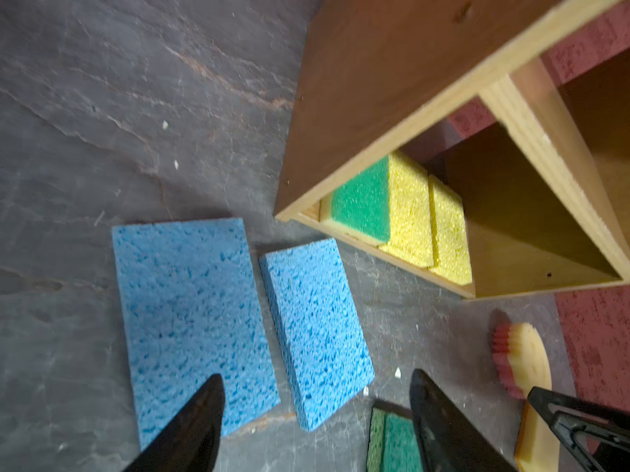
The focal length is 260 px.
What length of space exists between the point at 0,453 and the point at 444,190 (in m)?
0.422

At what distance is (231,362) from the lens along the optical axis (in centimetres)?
16.4

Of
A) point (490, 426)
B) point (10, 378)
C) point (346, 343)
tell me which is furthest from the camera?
point (490, 426)

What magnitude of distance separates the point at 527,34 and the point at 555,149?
0.219ft

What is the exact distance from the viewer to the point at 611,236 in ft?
0.646

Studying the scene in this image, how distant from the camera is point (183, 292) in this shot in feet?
0.519

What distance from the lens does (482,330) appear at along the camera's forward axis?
397mm

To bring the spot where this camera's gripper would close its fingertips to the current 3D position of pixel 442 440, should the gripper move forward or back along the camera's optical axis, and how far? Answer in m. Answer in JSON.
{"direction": "back", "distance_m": 0.023}

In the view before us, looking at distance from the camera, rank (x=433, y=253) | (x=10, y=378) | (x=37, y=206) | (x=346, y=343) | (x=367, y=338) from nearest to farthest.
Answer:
(x=10, y=378), (x=37, y=206), (x=346, y=343), (x=367, y=338), (x=433, y=253)

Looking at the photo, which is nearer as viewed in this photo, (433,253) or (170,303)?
(170,303)

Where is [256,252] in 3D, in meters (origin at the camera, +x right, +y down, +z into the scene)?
(-0.046, 0.012, 0.213)

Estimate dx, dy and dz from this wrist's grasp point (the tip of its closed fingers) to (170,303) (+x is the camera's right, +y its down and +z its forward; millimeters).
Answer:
(-82, -15, 58)

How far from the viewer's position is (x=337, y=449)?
0.210 m

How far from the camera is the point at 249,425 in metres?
0.176

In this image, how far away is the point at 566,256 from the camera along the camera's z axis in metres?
0.304

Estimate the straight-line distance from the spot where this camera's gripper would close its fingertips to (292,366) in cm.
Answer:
10.7

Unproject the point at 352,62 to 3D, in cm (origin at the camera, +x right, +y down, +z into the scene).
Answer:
(2.9, -12.2, 20.0)

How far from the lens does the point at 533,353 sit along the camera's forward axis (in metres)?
0.389

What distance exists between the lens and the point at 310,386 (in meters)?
0.195

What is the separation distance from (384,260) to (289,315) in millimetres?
144

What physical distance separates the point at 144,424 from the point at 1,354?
7.0 cm

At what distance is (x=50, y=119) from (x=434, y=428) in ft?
0.763

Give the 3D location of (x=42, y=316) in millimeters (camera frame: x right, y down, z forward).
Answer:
(-134, 37, 132)

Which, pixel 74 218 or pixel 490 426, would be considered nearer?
pixel 74 218

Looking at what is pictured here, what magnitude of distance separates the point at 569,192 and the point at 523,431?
387 mm

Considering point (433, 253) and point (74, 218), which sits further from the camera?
point (433, 253)

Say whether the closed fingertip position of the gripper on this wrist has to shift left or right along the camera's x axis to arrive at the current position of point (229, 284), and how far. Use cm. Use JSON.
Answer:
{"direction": "left", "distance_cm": 5.6}
